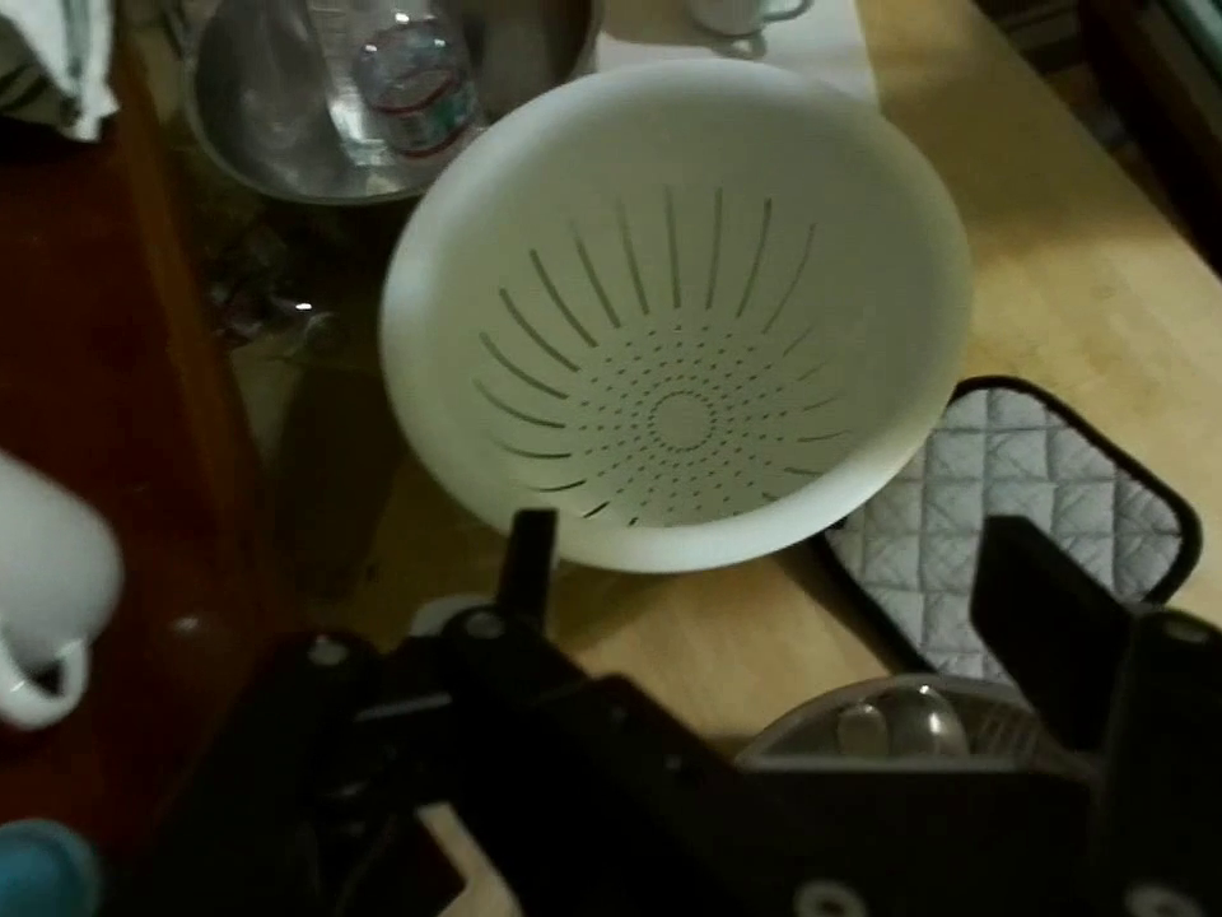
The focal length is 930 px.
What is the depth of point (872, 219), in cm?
44.7
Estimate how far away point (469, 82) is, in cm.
53.7
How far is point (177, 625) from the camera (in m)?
0.40
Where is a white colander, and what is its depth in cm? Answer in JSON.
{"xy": [676, 547], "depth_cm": 37.4}
